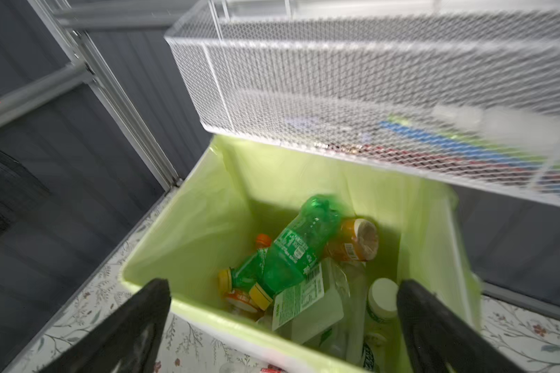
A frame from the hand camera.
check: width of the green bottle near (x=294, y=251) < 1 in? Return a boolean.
False
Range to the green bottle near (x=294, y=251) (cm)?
I'd say 31 cm.
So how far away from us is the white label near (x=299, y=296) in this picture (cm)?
The camera is 29 cm from the white label near (x=299, y=296).
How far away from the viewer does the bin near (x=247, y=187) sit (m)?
The bin near (x=247, y=187) sits about 0.40 m away.
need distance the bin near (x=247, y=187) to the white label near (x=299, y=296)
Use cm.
About 18 cm.
